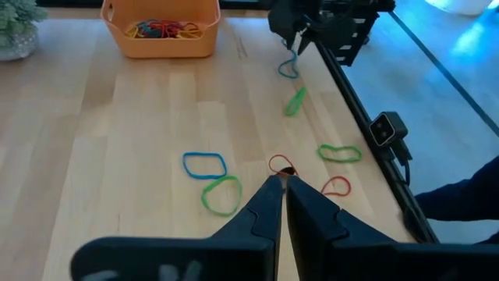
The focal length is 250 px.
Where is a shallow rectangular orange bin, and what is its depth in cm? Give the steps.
Location: (159, 39)
Edges: (108, 29), (217, 29)
Span in the image = 217 - 108 = 109 px
Actual span ≈ 18.5 cm
Depth = focal length · actual span / span in the image = 250 · 18.5 / 109 = 42.4 cm
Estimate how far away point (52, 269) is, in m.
0.281
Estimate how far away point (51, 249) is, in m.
0.291
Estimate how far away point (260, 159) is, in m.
0.394
